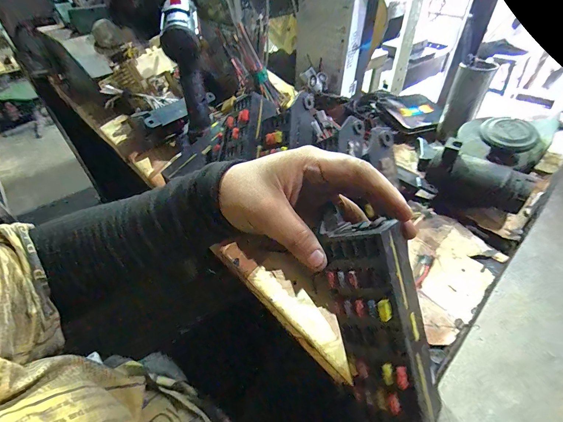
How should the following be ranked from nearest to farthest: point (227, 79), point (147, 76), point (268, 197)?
point (268, 197) < point (147, 76) < point (227, 79)

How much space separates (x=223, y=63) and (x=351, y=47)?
31.0 cm

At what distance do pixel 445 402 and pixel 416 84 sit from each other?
1615 millimetres

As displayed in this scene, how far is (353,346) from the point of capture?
19.2cm

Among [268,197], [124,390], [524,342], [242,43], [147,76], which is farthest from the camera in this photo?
[524,342]

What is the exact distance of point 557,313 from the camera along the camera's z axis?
1.138 m

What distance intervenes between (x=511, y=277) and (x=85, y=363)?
1.502 metres

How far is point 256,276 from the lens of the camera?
1.057 ft

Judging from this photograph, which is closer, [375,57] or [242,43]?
[242,43]

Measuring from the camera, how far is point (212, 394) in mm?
469

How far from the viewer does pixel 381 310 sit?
6.62 inches

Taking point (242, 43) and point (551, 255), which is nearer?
point (242, 43)

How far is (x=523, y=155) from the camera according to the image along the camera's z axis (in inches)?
14.04

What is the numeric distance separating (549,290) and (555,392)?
0.425 metres

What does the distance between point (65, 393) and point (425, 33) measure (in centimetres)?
195.2

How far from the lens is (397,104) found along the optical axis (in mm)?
534

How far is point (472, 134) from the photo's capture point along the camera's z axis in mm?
394

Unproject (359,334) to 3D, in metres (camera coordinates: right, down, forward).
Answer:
(0.052, 0.082, 0.188)

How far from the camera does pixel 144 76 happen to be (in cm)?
52.9

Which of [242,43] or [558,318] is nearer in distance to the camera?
[242,43]

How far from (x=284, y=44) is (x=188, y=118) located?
0.423 metres

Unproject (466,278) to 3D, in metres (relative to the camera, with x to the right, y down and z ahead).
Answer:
(0.207, 0.076, 0.317)

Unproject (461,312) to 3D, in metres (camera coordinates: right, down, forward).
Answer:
(0.184, 0.104, 0.290)
